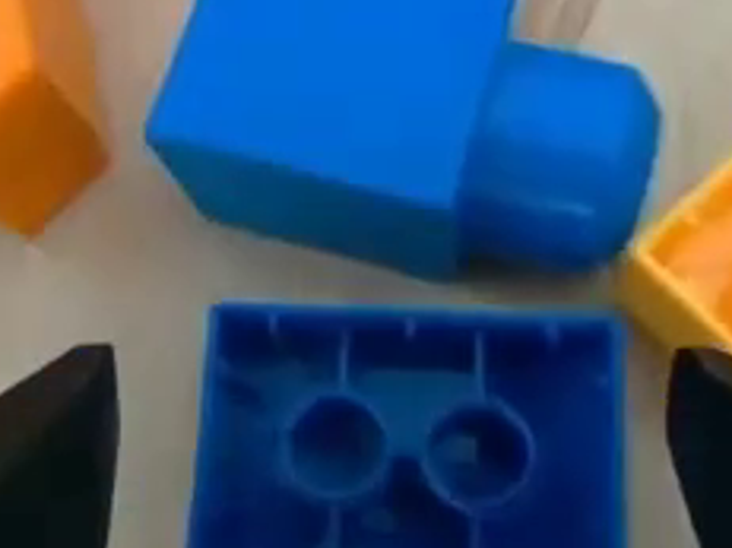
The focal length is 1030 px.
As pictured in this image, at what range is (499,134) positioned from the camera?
4.76 inches

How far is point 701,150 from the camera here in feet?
0.47

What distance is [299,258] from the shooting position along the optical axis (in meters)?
0.15

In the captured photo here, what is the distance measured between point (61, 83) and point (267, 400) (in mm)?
52

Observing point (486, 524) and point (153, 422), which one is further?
point (153, 422)

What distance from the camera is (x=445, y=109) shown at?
11.9cm

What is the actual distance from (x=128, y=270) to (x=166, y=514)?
0.04 m

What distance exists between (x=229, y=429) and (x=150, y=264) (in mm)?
36

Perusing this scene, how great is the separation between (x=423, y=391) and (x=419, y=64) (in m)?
0.04

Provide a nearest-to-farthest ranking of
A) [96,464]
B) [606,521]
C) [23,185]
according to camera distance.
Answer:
[96,464]
[606,521]
[23,185]

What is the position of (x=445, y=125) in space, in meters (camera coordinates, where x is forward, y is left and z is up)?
(0.119, -0.009, 0.017)

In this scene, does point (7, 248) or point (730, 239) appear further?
point (7, 248)

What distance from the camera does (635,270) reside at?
0.400ft

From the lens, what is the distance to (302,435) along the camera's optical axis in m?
0.12

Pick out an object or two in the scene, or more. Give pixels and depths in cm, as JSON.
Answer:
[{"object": "blue block", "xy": [413, 451], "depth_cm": 11.7}]

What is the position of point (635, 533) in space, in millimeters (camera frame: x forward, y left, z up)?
(132, -33, -32)

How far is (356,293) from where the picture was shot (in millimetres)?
144

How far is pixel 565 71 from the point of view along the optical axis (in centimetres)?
12.2
